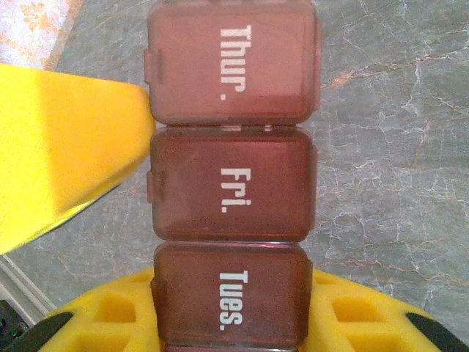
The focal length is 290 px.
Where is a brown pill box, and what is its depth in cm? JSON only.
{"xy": [229, 61], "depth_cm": 6.4}
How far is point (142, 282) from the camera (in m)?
0.078
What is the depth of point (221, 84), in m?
0.065
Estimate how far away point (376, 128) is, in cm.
24.0
